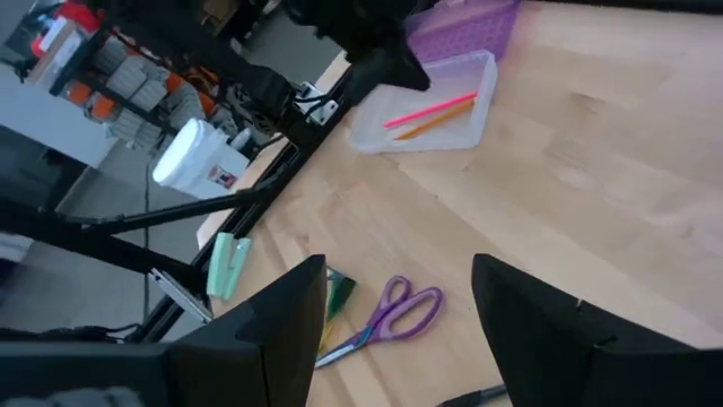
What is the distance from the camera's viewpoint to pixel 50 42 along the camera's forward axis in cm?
195.4

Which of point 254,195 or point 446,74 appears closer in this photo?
point 446,74

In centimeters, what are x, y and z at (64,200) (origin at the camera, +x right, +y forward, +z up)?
(-420.3, 509.6, 7.0)

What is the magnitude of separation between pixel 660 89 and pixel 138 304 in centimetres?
321.4

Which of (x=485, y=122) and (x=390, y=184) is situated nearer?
(x=485, y=122)

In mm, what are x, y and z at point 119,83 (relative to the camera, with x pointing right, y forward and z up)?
(-1484, 2202, 746)

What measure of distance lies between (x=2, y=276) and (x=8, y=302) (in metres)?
0.52

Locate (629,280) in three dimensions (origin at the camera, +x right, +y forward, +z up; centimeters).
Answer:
(21.8, 29.6, -6.2)

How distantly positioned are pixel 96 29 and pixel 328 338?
271.2cm

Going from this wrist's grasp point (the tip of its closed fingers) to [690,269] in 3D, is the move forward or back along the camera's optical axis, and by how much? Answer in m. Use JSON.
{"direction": "forward", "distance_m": 0.166}

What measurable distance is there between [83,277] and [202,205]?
14.011 ft

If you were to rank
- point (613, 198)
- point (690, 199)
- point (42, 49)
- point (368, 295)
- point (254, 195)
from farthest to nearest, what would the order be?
point (42, 49) > point (254, 195) > point (368, 295) > point (613, 198) > point (690, 199)

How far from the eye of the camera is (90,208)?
5092mm

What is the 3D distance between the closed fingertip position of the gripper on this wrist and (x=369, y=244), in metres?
0.39

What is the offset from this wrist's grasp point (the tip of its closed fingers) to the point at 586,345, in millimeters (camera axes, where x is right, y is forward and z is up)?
(26, -50, -4)

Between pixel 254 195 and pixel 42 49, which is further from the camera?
pixel 42 49

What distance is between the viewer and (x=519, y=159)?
1.347 ft

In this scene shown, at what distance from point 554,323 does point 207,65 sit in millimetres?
596

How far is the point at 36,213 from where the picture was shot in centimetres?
53.2

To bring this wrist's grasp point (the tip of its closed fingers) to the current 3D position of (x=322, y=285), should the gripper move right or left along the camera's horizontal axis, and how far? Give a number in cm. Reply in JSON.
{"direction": "left", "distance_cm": 2.1}

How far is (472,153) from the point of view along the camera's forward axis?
0.46 m

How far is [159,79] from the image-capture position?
7.786ft

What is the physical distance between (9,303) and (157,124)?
484.3 cm

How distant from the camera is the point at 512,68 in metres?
0.48

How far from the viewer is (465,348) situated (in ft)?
1.16

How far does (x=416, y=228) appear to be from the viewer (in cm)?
46.0

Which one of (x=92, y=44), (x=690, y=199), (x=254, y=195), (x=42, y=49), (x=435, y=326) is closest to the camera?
(x=690, y=199)
